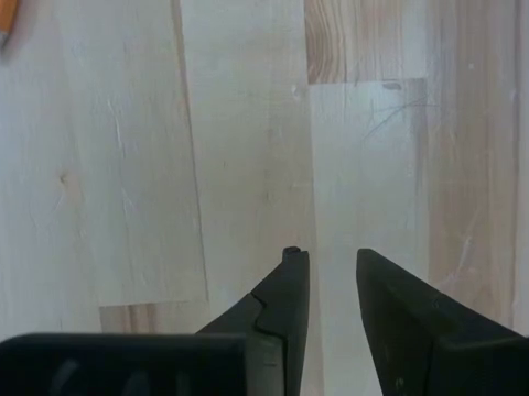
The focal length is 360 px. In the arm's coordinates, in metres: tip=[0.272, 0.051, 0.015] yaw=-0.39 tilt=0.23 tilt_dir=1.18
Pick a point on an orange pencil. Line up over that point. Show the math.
Orange pencil: at (1, 20)
Where the gripper would land: (327, 238)
Gap right in the image ~ -0.112 m
Gap up in the image ~ 0.078 m
Image right, in the arm's axes = (cos(yaw), sin(yaw)) = (cos(-0.39), sin(-0.39)) = (0.925, -0.380)
Image up, in the arm's axes = (-sin(yaw), cos(yaw)) = (0.380, 0.925)
Move = gap right * image right + gap up * image up = -0.112 * (0.925, -0.380) + 0.078 * (0.380, 0.925) = (-0.074, 0.115) m
Target = tip + move = (0.272, 0.051) + (-0.074, 0.115) = (0.198, 0.166) m
Length of the move = sqrt((-0.074)**2 + 0.115**2) = 0.137 m
Lined up before the move (within 0.02 m)? 0.137 >= 0.02, so no
